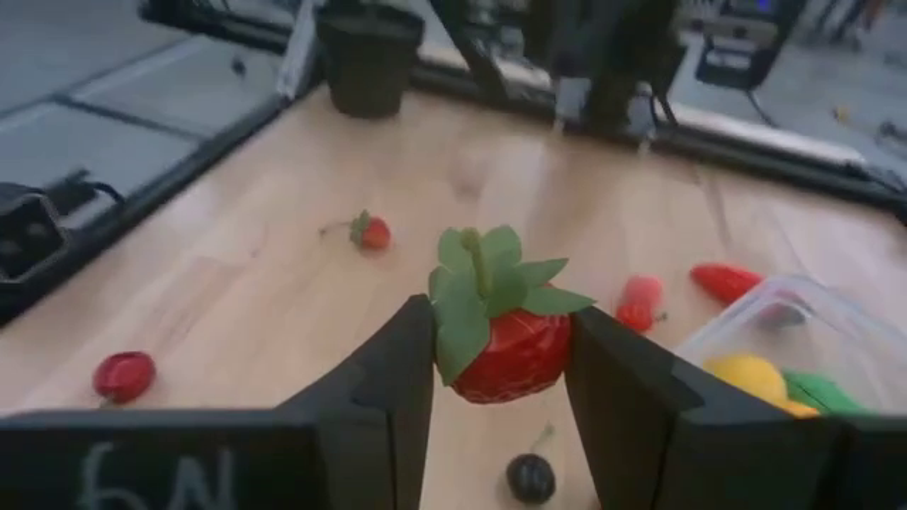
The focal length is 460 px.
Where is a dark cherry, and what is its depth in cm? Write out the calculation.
Location: (530, 473)
Opposite edges: (508, 478), (554, 478)
Span in pixels = 554 - 508 = 46 px
Physical span ~ 2.3 cm
Depth = focal length * physical span / span in pixels = 460 * 2.3 / 46 = 23.0 cm
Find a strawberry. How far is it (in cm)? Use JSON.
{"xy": [502, 310], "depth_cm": 9.0}
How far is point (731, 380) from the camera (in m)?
0.269
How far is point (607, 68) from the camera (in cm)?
21.6
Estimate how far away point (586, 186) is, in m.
0.485
